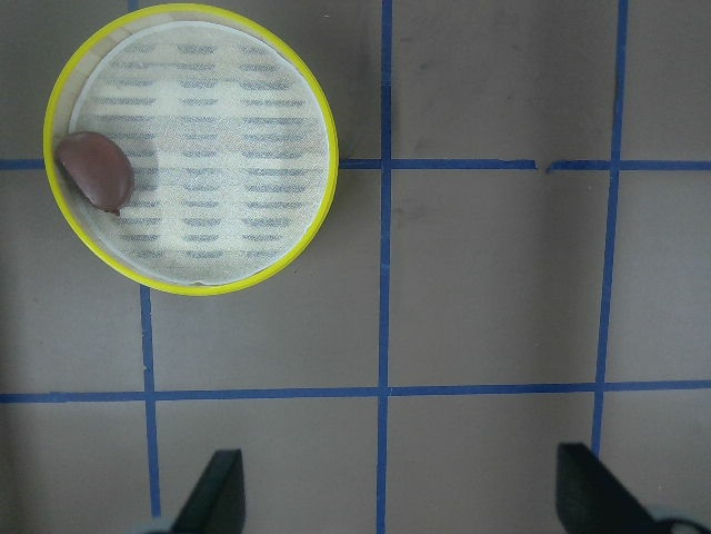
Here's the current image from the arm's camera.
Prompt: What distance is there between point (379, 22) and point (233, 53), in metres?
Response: Looks like 0.161 metres.

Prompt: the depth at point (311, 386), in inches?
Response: I'd say 21.4 inches.

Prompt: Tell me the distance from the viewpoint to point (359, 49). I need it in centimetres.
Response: Maybe 49.9 centimetres.

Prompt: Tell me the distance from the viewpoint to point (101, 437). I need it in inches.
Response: Maybe 21.2 inches.

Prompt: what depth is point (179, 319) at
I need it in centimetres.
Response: Roughly 52.6 centimetres from the viewpoint.

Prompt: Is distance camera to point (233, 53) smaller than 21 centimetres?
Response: Nope.

